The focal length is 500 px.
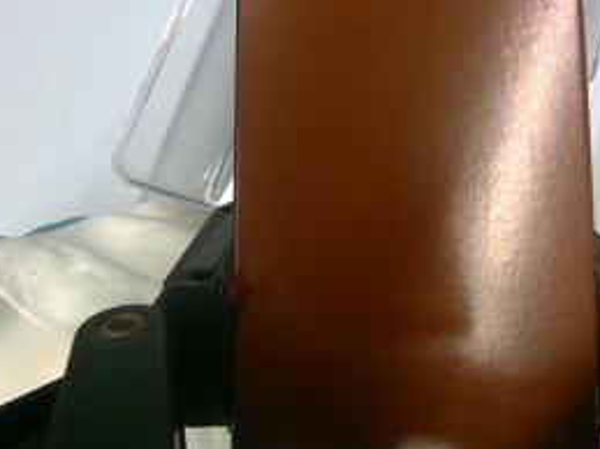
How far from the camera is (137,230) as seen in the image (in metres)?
0.198

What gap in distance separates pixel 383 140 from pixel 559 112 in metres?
0.028

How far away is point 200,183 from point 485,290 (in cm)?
21.4

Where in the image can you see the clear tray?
(181, 116)

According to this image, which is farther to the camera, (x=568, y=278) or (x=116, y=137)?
(x=116, y=137)

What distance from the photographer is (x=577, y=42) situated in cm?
7.5

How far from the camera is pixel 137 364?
6.5 cm

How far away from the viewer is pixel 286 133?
0.265ft

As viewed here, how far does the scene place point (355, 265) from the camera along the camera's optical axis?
78mm

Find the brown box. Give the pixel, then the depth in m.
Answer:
(408, 209), 0.077 m

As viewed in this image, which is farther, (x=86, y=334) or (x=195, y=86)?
(x=195, y=86)

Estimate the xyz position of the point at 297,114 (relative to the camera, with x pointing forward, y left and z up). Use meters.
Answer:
(0.081, 0.000, 0.018)

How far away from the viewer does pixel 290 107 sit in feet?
0.265

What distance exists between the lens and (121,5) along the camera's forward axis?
0.299m

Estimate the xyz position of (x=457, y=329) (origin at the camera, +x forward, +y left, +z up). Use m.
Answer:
(0.075, -0.024, -0.016)

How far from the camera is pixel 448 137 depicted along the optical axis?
3.03 inches

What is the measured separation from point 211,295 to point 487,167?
0.151ft

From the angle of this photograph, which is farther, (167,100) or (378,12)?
(167,100)

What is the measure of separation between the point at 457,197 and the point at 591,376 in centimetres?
3.4
